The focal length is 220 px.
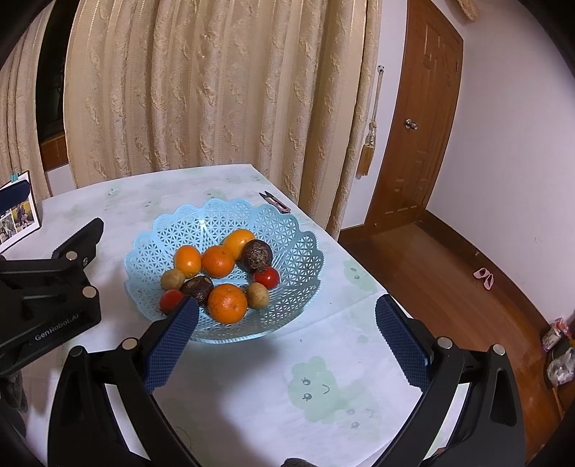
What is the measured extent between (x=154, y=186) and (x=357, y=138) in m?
0.804

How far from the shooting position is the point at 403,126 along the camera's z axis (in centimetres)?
120.7

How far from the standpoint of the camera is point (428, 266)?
1.533 metres

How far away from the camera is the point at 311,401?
0.491 feet

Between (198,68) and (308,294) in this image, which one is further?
(198,68)

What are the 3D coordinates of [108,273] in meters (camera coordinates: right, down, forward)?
(-0.241, 0.051, 0.227)

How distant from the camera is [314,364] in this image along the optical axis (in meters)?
0.181

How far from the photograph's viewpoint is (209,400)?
0.139m

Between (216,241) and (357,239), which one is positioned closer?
(216,241)

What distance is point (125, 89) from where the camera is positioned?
45.3 centimetres

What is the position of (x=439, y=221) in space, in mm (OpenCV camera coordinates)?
(1604, -146, 1890)

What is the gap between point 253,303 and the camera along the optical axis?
0.702ft

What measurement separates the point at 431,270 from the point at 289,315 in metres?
1.791

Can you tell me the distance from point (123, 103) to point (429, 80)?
1.840 metres

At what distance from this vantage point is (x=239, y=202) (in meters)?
0.305

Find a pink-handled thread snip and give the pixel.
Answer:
(275, 201)

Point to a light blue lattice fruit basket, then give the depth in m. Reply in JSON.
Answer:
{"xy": [288, 230], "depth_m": 0.287}

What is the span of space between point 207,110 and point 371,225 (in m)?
1.437

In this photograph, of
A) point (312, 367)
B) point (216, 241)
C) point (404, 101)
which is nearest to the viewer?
point (312, 367)
